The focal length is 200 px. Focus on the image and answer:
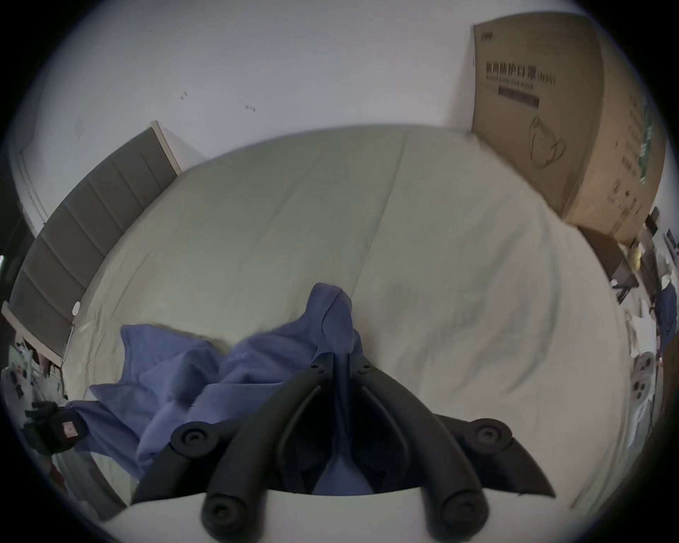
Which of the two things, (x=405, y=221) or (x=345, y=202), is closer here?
(x=405, y=221)

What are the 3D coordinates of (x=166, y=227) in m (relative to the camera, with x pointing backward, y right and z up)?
(-0.391, -0.453, 0.116)

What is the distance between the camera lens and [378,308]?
18.8cm

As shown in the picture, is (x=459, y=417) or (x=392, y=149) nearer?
(x=459, y=417)

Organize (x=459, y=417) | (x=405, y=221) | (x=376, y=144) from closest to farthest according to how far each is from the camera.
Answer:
1. (x=459, y=417)
2. (x=405, y=221)
3. (x=376, y=144)

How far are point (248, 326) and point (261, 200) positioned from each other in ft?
0.826

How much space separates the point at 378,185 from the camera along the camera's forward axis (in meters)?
0.323

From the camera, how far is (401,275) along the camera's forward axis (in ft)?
0.679

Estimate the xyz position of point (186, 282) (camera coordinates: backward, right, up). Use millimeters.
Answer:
(-251, -235, -16)

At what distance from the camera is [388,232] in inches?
9.75

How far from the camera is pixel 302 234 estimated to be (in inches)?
10.52

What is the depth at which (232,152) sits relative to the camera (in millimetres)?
736

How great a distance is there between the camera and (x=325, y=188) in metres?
0.337

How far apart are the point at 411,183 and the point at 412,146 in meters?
0.220

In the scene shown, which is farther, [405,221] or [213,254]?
[213,254]

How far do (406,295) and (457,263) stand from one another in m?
0.078

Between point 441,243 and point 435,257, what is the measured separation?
0.026 m

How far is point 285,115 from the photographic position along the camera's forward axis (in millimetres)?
659

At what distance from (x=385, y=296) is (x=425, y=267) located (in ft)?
0.196

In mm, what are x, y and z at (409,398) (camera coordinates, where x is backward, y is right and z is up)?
(-64, 27, -48)

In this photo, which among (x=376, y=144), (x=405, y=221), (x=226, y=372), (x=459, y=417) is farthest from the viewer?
(x=376, y=144)

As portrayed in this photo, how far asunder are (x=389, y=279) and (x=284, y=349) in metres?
0.125

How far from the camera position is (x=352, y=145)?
475 mm
